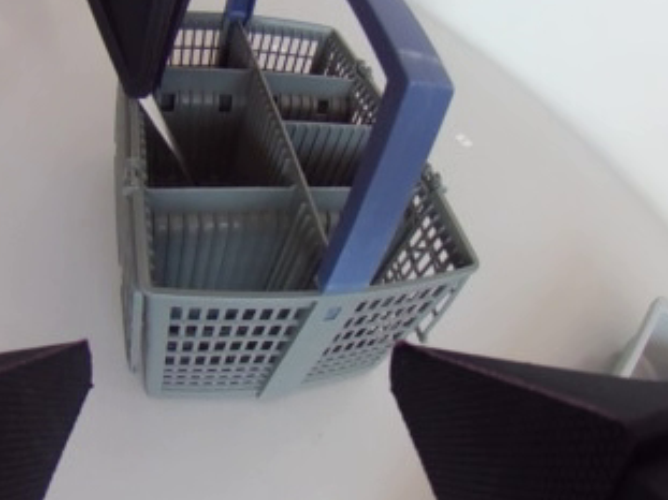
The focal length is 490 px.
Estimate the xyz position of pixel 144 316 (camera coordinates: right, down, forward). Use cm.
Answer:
(-7.1, 2.6, 17.5)

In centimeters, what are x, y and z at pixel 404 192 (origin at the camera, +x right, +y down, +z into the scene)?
(2.4, -1.9, 16.0)

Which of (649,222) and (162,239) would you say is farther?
(649,222)

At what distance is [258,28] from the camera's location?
0.31m

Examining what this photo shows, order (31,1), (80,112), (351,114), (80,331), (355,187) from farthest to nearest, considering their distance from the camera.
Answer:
1. (31,1)
2. (80,112)
3. (351,114)
4. (80,331)
5. (355,187)

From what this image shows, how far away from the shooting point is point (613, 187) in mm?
603

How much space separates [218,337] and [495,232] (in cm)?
32.4

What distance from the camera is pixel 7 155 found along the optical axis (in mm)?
313

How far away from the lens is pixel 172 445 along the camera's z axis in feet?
0.78

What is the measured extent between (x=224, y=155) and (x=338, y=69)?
99 millimetres

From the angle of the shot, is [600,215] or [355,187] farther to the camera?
[600,215]

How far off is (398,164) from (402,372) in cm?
7.2

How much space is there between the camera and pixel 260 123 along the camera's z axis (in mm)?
267

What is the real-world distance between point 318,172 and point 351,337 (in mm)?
103

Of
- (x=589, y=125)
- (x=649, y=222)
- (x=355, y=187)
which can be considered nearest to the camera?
(x=355, y=187)

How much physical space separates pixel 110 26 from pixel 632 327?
51.0cm

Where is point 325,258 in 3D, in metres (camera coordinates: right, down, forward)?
(-0.003, 0.003, 0.187)

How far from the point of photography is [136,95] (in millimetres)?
203

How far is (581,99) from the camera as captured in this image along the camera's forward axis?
2.145ft

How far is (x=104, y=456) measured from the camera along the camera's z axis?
21.9cm

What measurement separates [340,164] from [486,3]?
598 millimetres

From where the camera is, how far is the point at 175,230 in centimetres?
19.9

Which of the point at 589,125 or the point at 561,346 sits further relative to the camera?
the point at 589,125
